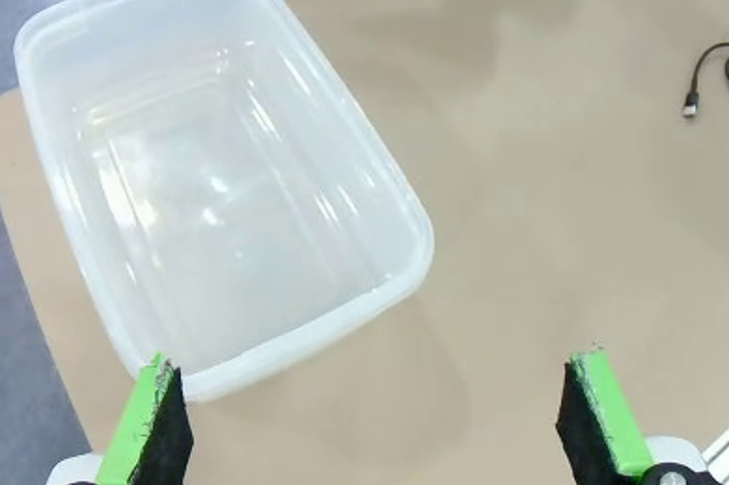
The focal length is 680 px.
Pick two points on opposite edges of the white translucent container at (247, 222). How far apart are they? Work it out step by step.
Physical size ≈ 21.0 cm
Edges: (68, 230), (357, 106)
Size in pixels = √((357 - 68)² + (230 - 106)²) = 314 px
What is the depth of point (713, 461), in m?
0.625
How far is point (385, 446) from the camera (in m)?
0.466
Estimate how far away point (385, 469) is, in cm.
45.8
